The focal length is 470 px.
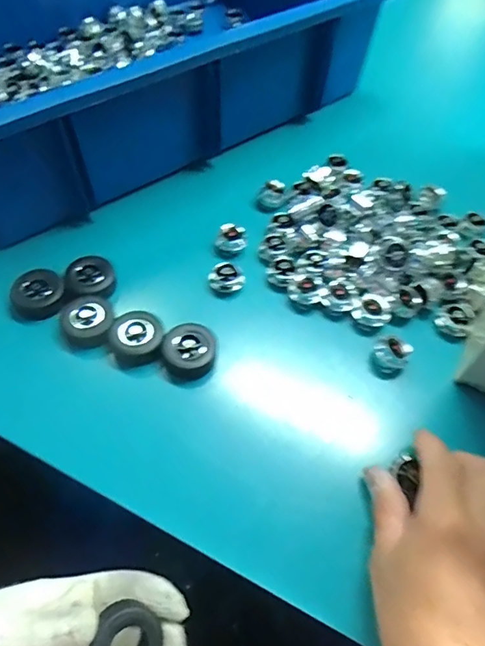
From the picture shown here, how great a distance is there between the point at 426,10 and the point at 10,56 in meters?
0.845

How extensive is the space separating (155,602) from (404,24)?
1096 mm

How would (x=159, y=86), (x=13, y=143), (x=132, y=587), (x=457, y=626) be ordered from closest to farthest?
(x=457, y=626) → (x=132, y=587) → (x=13, y=143) → (x=159, y=86)

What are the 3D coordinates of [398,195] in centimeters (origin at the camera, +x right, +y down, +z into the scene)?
(14.1, -11.5, 42.4)

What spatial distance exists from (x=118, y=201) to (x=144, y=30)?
304 mm

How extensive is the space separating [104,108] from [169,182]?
0.109 meters

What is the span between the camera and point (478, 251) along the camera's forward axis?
39.3 cm

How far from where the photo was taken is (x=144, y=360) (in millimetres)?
330

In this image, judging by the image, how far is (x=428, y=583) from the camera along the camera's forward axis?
20.7 cm

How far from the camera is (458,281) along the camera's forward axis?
368 millimetres

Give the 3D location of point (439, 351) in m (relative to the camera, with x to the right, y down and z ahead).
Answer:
(0.149, 0.021, 0.356)

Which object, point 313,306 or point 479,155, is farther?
point 479,155

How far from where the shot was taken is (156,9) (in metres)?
0.619

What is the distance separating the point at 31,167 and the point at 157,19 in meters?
0.369

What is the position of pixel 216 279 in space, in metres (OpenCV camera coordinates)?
(-0.020, -0.034, 0.367)

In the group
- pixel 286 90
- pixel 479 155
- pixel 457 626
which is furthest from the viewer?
pixel 479 155

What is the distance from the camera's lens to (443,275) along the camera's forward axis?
1.214ft

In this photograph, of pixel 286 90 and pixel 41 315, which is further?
pixel 286 90

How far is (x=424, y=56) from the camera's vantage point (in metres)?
1.042

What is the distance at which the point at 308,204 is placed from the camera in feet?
1.329

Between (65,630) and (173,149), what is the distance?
1.233 ft

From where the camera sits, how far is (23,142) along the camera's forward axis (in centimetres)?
32.6

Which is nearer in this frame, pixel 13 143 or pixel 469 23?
pixel 13 143
